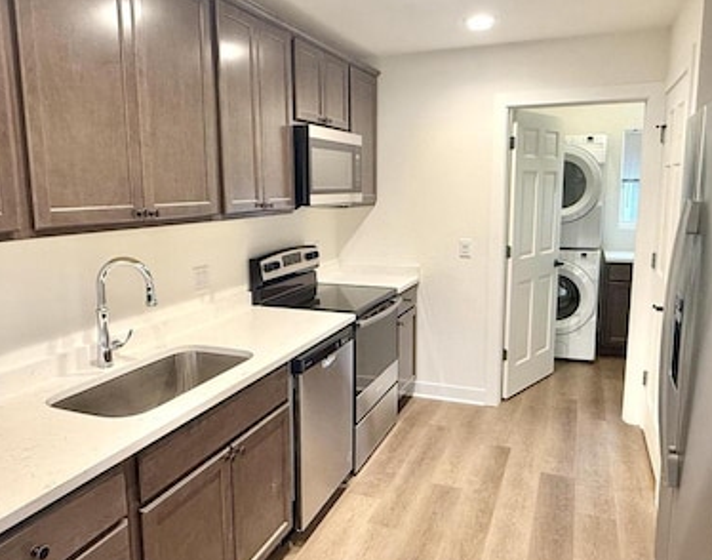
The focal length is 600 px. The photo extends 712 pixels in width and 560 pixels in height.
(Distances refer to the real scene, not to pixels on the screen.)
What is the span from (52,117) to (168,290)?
104 cm

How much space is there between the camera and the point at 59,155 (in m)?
1.90

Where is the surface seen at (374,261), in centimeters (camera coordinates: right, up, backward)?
(15, 12, -444)

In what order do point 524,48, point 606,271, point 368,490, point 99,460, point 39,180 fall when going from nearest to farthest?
point 99,460
point 39,180
point 368,490
point 524,48
point 606,271

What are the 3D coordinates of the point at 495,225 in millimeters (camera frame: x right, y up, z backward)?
(957, 358, -4023)

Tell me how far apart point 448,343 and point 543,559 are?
2035 millimetres

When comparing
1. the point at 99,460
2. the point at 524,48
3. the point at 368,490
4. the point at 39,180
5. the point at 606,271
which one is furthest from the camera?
the point at 606,271

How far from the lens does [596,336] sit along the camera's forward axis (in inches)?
210

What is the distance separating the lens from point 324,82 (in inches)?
139

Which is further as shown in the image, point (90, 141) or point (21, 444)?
point (90, 141)

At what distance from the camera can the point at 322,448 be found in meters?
2.73

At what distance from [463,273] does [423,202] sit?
0.56 meters

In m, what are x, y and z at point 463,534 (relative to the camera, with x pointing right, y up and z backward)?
(0.49, -1.16, -2.62)

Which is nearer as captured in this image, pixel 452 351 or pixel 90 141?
pixel 90 141

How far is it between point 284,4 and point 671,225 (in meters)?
2.24

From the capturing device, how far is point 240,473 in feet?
7.05

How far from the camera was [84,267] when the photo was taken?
92.8 inches

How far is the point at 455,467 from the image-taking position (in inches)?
129

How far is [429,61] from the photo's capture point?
4.13 metres

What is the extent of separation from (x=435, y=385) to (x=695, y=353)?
2.95m

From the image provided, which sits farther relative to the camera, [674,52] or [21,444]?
[674,52]

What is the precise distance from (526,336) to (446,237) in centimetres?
100

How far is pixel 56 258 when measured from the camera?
2.25 m
